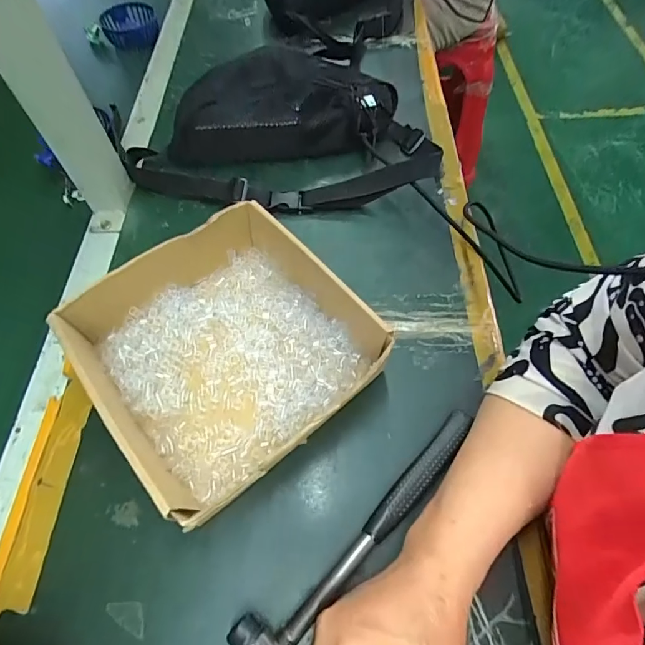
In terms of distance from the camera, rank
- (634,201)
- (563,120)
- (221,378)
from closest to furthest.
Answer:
1. (221,378)
2. (634,201)
3. (563,120)

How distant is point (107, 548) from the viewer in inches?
12.50

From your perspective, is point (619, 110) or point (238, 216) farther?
point (619, 110)

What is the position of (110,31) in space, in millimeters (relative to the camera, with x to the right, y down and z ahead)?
(-310, -426, 623)

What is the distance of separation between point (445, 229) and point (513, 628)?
0.359 metres

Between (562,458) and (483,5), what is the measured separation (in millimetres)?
1058

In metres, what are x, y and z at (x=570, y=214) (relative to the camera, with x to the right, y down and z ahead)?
(0.817, -0.357, 1.402)

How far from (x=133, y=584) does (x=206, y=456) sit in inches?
3.88

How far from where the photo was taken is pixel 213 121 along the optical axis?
1.561 ft

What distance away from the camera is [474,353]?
1.324ft

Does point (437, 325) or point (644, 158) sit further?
point (644, 158)

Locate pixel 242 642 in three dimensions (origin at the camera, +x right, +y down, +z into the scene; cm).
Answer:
(-5.1, 20.6, 27.3)

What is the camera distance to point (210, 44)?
0.619m

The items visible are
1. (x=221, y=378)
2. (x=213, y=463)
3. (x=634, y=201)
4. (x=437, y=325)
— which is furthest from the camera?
(x=634, y=201)

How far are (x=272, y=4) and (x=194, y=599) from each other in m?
0.724

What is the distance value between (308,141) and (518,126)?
112.5cm

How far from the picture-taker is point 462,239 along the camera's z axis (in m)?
0.461

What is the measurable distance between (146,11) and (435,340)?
0.631 m

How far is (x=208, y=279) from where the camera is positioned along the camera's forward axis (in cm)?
42.2

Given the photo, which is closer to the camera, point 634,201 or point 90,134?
point 90,134

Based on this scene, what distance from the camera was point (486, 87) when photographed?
3.967 feet

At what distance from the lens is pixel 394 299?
0.431 metres

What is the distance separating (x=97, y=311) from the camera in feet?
1.239
